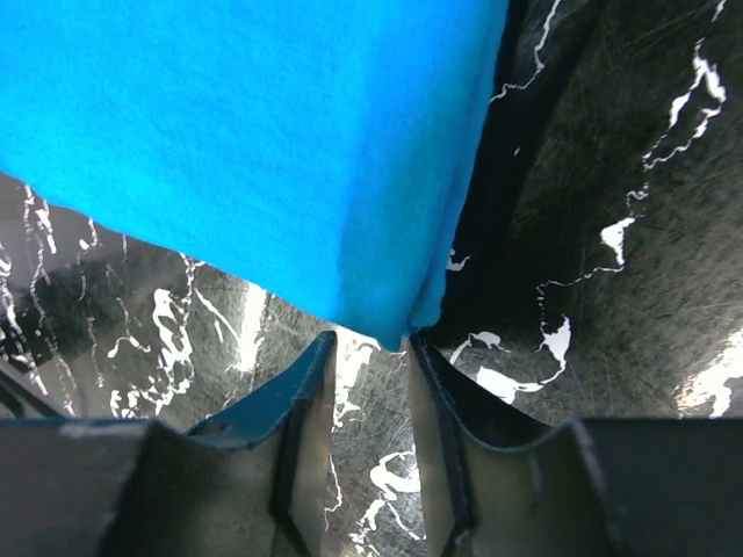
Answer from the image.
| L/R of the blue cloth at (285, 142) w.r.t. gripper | left |
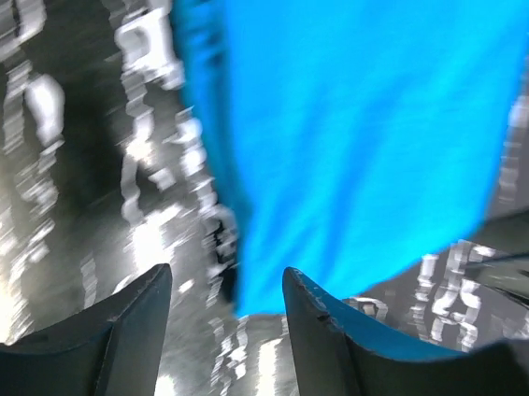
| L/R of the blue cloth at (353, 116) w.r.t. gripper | right |
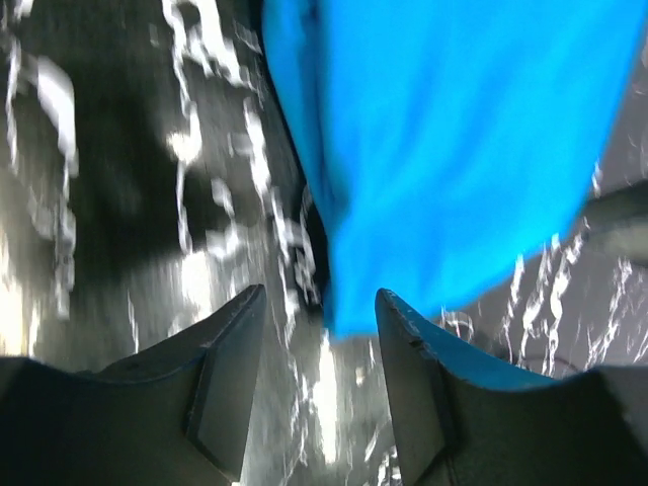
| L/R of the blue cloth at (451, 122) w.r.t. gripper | right |
